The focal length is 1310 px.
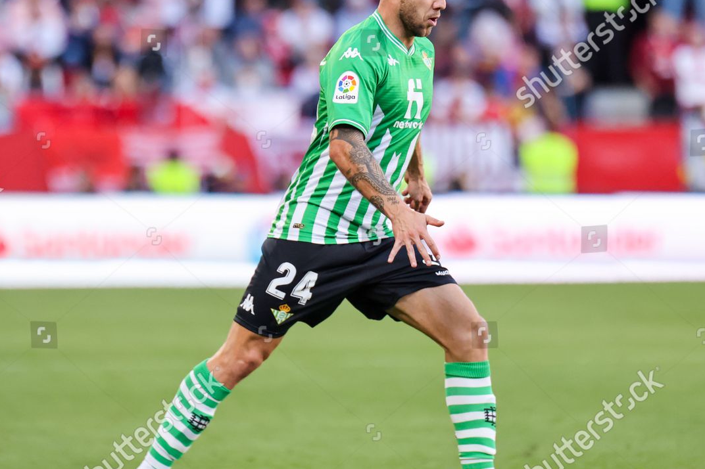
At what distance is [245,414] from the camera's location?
27.8 ft

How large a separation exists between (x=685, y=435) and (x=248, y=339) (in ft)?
10.9

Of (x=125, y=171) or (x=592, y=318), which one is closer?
(x=592, y=318)

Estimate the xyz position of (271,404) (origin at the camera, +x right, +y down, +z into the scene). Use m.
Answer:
(-0.54, 1.14, 8.77)

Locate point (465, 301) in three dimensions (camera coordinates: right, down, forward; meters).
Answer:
(0.45, 0.27, 5.27)

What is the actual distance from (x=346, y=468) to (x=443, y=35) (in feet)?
40.4

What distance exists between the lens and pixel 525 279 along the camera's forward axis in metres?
15.1

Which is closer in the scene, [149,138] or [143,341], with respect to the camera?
[143,341]

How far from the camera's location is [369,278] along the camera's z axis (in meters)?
5.32

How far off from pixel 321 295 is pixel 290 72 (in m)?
13.6

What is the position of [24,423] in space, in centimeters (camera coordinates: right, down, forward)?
(-204, 117, 816)

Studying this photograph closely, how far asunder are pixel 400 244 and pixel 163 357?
5.99 metres

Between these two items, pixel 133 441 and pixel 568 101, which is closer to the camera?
pixel 133 441

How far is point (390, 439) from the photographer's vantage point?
761 centimetres

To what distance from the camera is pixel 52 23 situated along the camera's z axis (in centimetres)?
1906

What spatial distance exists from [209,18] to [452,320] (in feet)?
47.5

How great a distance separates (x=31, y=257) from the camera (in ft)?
49.4

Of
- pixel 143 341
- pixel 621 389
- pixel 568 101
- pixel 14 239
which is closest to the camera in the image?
pixel 621 389

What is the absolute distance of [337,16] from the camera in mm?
19276

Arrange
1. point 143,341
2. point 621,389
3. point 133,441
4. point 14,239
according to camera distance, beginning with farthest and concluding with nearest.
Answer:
1. point 14,239
2. point 143,341
3. point 621,389
4. point 133,441

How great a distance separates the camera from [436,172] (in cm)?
1635

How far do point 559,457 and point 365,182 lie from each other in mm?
2740

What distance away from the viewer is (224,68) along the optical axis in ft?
59.9
